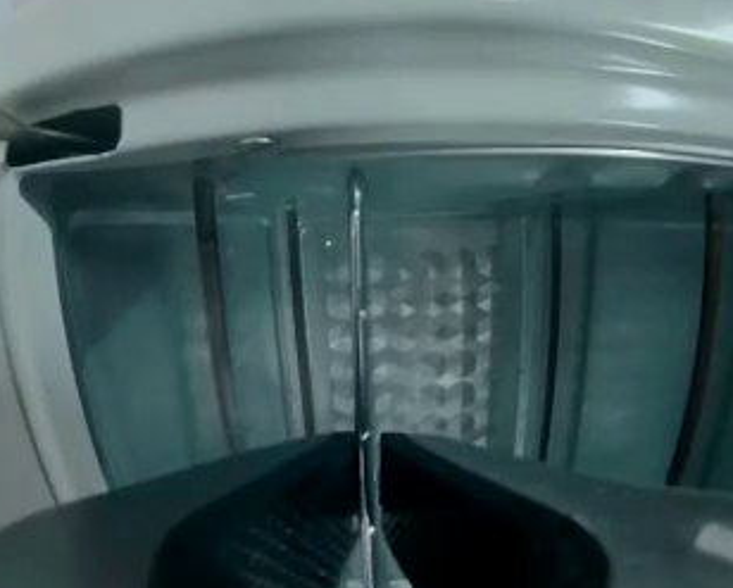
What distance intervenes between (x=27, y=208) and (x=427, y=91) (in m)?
0.070

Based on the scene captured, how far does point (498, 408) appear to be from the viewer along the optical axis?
30.5cm

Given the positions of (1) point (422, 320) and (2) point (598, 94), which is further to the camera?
(1) point (422, 320)

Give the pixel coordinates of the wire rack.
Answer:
(360, 284)

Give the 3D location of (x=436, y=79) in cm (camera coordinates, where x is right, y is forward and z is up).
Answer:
(0.9, 4.2, 2.8)

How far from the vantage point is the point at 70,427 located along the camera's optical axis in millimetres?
58

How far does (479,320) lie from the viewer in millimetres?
290

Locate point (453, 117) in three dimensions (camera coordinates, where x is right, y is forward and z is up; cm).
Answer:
(1.5, 5.5, 2.9)

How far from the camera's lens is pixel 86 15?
0.113ft

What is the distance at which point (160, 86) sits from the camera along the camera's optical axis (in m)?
0.040

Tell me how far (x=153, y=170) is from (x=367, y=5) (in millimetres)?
56

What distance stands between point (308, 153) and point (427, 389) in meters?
0.275

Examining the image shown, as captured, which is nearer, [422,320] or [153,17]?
[153,17]

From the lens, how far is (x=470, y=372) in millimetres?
303

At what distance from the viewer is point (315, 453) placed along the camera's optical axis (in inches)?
3.57

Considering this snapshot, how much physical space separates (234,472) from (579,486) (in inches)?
2.83

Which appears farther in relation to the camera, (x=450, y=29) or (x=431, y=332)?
(x=431, y=332)

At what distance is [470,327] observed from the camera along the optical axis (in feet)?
0.960
